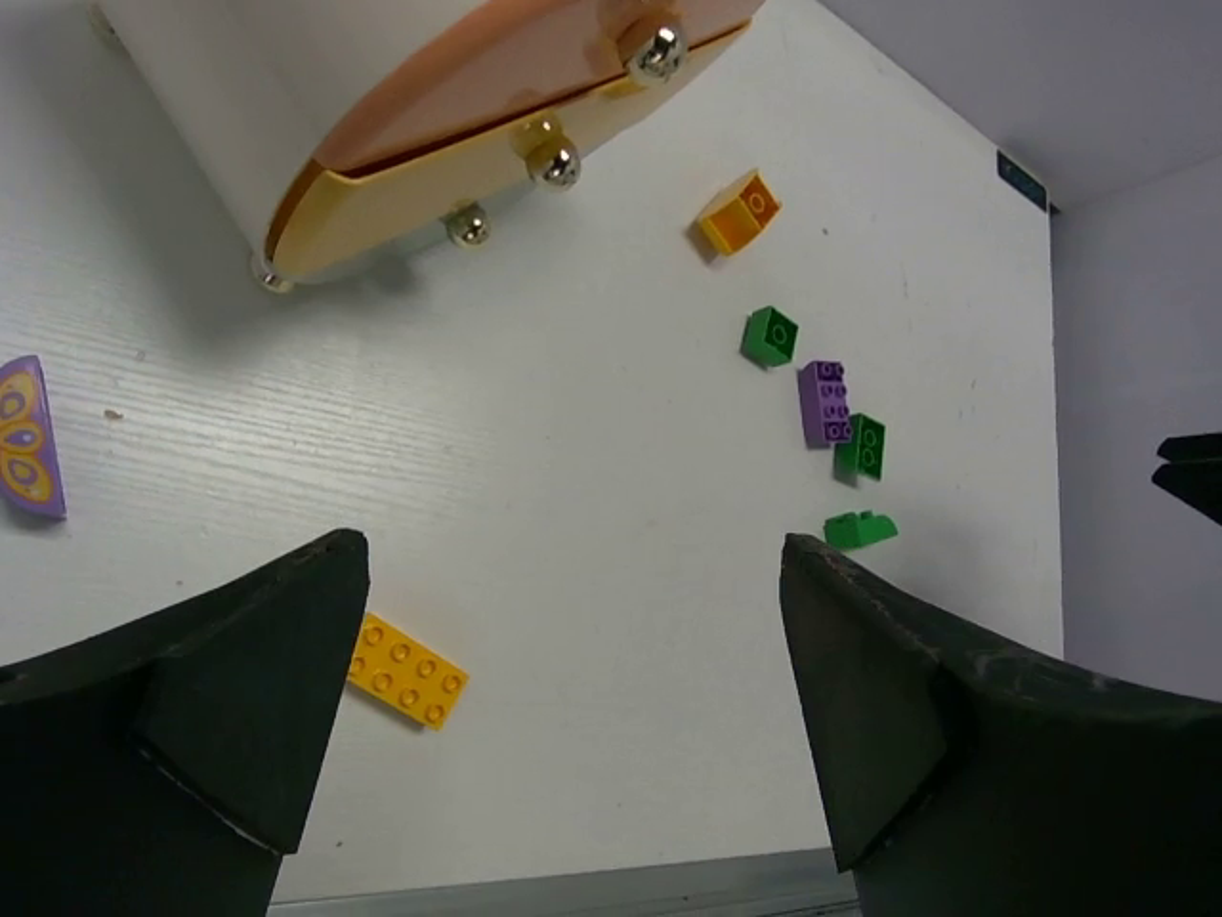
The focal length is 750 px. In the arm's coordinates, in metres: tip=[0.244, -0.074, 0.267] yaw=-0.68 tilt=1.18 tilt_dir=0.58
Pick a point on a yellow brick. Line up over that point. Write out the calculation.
Yellow brick: at (407, 669)
Going straight down, the gripper lands at: (270, 583)
Gap right in the picture: about 0.063 m
Gap up in the picture: about -0.042 m
Picture right, in the arm's axes = (cos(yaw), sin(yaw)) = (cos(-0.68), sin(-0.68)) = (0.778, -0.629)
Picture up, in the arm's axes = (-sin(yaw), cos(yaw)) = (0.629, 0.778)
Move = gap right * picture right + gap up * picture up = 0.063 * (0.778, -0.629) + (-0.042) * (0.629, 0.778) = (0.023, -0.072) m
Goal = tip + move = (0.244, -0.074) + (0.023, -0.072) = (0.267, -0.146) m
Distance to move = sqrt(0.023^2 + (-0.072)^2) = 0.076 m
Lined up already (within 0.02 m)? 0.076 >= 0.02, so no
